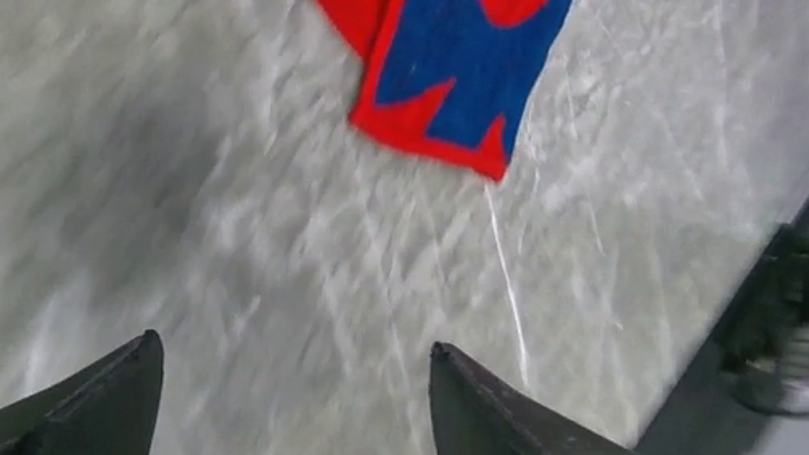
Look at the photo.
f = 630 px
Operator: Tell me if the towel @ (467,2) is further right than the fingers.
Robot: yes
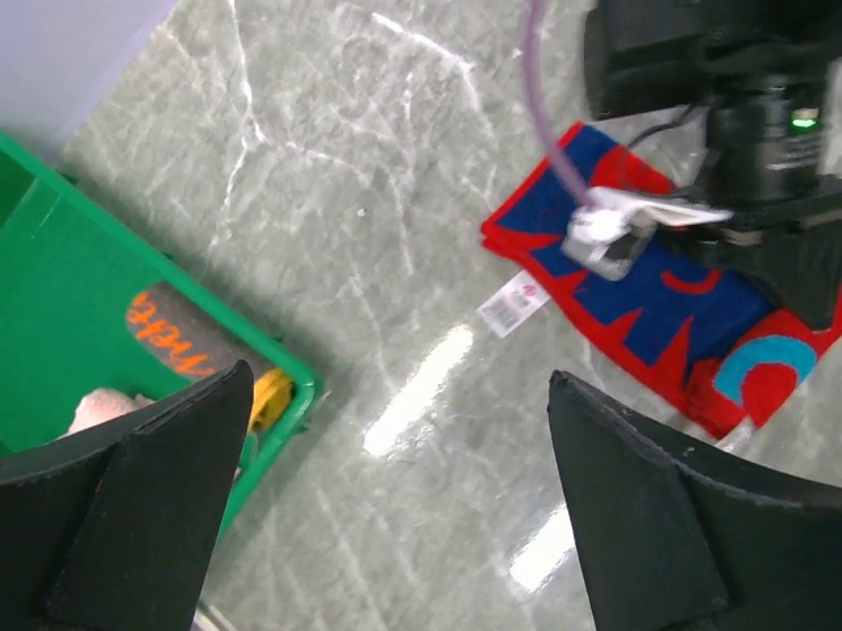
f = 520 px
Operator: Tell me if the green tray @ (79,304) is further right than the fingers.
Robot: no
